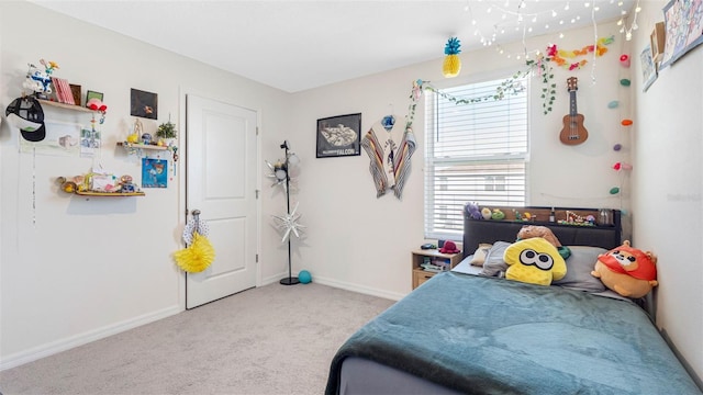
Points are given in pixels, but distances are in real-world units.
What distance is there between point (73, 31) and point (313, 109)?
2.35 meters

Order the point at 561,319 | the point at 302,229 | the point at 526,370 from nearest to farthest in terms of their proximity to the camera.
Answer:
the point at 526,370
the point at 561,319
the point at 302,229

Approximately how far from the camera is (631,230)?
2389 millimetres

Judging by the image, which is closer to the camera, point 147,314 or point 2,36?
point 2,36

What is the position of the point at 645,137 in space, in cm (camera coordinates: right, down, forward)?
(183, -37, 201)

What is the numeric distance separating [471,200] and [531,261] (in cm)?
108

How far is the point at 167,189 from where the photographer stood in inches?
120

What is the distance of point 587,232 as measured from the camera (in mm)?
2434

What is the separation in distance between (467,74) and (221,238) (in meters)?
3.03

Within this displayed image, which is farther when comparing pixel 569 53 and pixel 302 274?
pixel 302 274

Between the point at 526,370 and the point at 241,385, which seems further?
the point at 241,385

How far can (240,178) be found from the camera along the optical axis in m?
3.71

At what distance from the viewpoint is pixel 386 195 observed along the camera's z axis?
3.56m

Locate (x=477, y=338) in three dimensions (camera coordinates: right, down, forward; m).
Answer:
(0.50, 0.56, 1.29)

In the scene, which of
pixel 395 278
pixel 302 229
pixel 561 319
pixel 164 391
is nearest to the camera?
pixel 561 319

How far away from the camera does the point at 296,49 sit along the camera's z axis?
3033 millimetres

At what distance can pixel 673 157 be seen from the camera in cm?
149

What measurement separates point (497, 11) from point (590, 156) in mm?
1331

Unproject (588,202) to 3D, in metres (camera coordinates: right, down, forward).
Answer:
(1.87, 0.04, 2.54)

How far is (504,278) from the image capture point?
2135mm

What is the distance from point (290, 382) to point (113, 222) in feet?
6.45

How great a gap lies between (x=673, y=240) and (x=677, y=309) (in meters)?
0.31

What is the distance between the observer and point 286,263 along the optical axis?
4301mm
